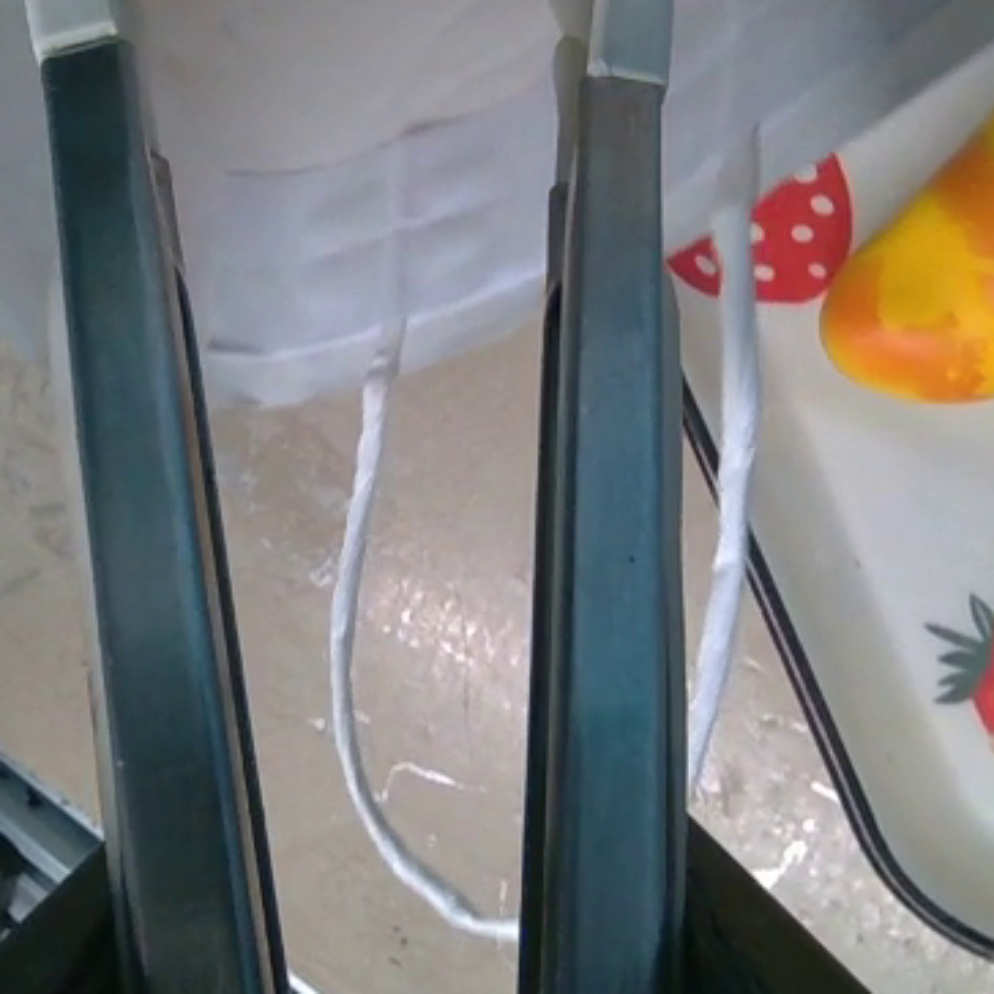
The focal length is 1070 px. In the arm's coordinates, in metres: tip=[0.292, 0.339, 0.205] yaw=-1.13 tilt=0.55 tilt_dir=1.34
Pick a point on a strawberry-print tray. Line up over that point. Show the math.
Strawberry-print tray: at (921, 531)
Going straight down, the gripper lands at: (407, 849)
Gap right in the picture ≈ 0.040 m
Gap up in the picture ≈ -0.004 m
Picture right, in the arm's axes = (cos(yaw), sin(yaw)) = (cos(-1.13), sin(-1.13)) = (0.427, -0.904)
Picture up, in the arm's axes = (-sin(yaw), cos(yaw)) = (0.904, 0.427)
Move = gap right * picture right + gap up * picture up = 0.040 * (0.427, -0.904) + (-0.004) * (0.904, 0.427) = (0.013, -0.038) m
Goal = tip + move = (0.292, 0.339) + (0.013, -0.038) = (0.305, 0.301) m
Length of the move = sqrt(0.013^2 + (-0.038)^2) = 0.040 m
Lined up before the move (within 0.02 m)? 0.040 >= 0.02, so no
